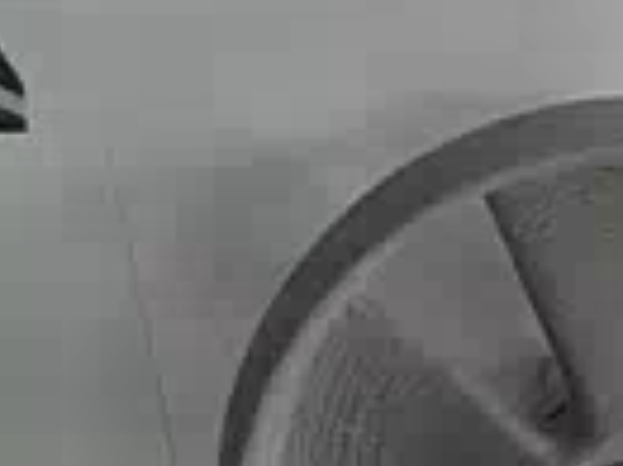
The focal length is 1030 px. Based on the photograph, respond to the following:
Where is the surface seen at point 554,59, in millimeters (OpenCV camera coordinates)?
(99, -70, 418)

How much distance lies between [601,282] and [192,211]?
0.647 ft

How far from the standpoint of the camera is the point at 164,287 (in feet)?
1.531

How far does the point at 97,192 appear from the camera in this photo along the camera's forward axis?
0.459 m

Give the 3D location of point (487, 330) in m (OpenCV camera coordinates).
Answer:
(0.079, 0.043, 0.451)

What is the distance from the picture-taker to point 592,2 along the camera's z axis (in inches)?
16.16

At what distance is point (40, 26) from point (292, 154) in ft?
0.365

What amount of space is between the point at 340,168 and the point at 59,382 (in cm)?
16.5

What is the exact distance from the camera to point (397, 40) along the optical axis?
0.425m

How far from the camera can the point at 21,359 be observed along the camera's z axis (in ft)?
1.589

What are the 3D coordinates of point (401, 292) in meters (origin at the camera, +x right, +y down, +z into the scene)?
(0.041, 0.026, 0.451)

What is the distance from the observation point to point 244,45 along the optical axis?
1.425 feet

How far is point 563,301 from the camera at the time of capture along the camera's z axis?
32.5 centimetres

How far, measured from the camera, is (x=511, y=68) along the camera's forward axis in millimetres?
421

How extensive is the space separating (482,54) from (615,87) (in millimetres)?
56

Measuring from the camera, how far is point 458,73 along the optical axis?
1.395 ft
